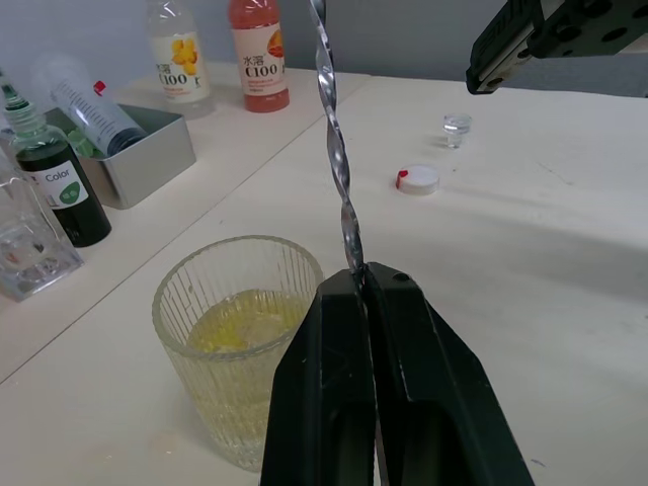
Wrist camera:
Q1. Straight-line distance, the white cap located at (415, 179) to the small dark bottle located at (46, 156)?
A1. Approximately 301 mm.

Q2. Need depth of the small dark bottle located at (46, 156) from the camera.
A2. Approximately 294 mm.

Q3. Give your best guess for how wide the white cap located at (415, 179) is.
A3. Approximately 39 mm.

